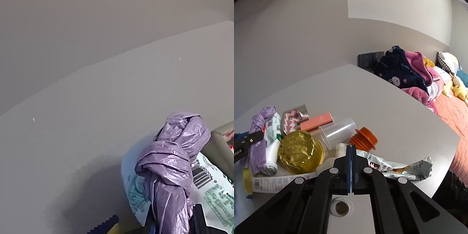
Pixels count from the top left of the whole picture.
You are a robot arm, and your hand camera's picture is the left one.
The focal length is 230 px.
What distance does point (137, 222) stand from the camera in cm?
15.1

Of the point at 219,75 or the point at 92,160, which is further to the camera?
the point at 219,75

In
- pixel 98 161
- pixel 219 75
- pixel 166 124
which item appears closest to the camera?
pixel 166 124

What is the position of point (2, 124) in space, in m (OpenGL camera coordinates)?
(-0.138, -0.002, -0.250)

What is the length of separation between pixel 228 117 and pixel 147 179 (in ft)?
0.478

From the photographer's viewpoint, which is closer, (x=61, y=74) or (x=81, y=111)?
(x=81, y=111)

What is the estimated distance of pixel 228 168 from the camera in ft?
0.471

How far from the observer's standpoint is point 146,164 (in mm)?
112

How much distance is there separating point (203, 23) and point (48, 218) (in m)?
0.391

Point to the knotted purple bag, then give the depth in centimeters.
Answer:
(172, 185), 10.4 centimeters

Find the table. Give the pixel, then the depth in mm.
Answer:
[27,148], 217 mm

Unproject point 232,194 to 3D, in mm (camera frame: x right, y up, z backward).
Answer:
(70, -46, -121)

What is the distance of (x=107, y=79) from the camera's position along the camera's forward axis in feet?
0.913

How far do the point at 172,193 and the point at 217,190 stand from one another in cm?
4.3

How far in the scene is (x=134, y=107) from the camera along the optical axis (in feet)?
0.781

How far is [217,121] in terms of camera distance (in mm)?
212

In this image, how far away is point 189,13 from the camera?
34.4 cm

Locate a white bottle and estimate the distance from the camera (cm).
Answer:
(224,211), 11.3 cm

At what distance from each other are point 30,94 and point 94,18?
0.388 ft

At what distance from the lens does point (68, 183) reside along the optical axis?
0.183 meters
